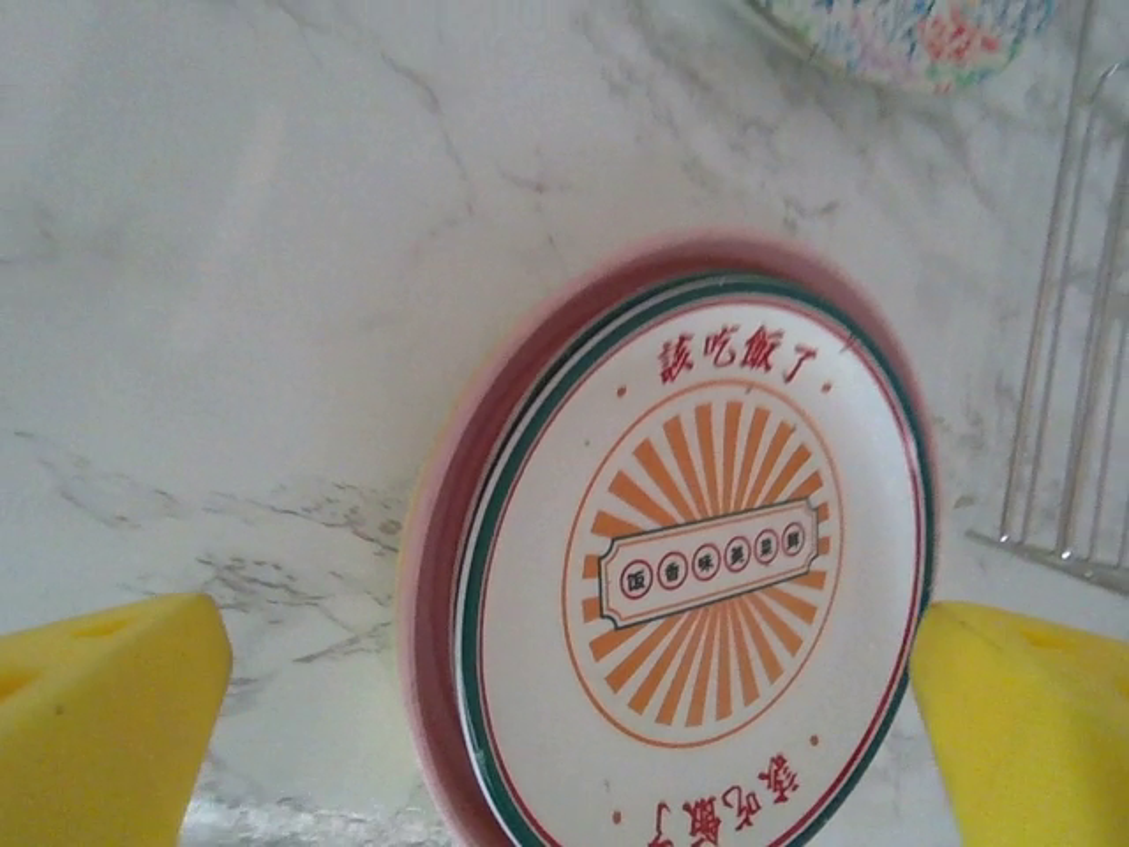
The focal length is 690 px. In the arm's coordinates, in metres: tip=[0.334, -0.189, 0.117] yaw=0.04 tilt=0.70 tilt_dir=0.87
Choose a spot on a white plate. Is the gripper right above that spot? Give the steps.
White plate: pixel (699, 556)
Where the gripper would land: (424, 548)
Gap right in the image ≈ 0.090 m
Gap up in the image ≈ -0.013 m
Image right, in the arm's axes = (cos(yaw), sin(yaw)) = (cos(0.04), sin(0.04)) = (0.999, 0.040)
Image up, in the arm's axes = (-sin(yaw), cos(yaw)) = (-0.040, 0.999)
Move = gap right × image right + gap up × image up = 0.090 × (0.999, 0.040) + (-0.013) × (-0.040, 0.999) = (0.090, -0.009) m
New position = tip + move = (0.334, -0.189) + (0.090, -0.009) = (0.424, -0.198) m
Length of the move = √(0.090² + (-0.009)²) = 0.090 m
Lined up (within 0.02 m)? 0.090 ≥ 0.02, so no
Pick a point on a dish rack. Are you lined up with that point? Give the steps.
Dish rack: pixel (1064, 519)
Where the gripper would land: (424, 548)
Gap right in the image ≈ 0.342 m
Gap up in the image ≈ -0.023 m (as if seen from straight overhead; perspective puts the point's pixel above the landing spot)
Image right, in the arm's axes = (cos(yaw), sin(yaw)) = (cos(0.04), sin(0.04)) = (0.999, 0.040)
Image up, in the arm's axes = (-sin(yaw), cos(yaw)) = (-0.040, 0.999)
Move = gap right × image right + gap up × image up = 0.342 × (0.999, 0.040) + (-0.023) × (-0.040, 0.999) = (0.343, -0.009) m
New position = tip + move = (0.334, -0.189) + (0.343, -0.009) = (0.677, -0.198) m
Length of the move = √(0.343² + (-0.009)²) = 0.343 m
Lined up (within 0.02 m)? 0.343 ≥ 0.02, so no
